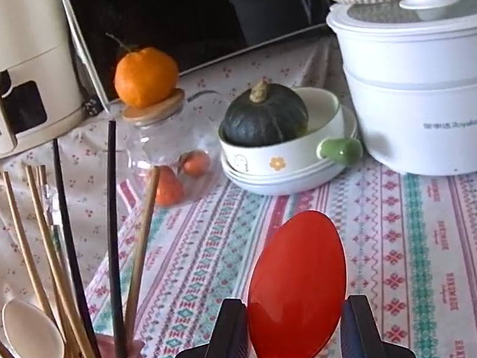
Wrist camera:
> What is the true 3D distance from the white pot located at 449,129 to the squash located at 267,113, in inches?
8.0 in
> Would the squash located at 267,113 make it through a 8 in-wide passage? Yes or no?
yes
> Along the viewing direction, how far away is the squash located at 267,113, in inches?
19.9 in
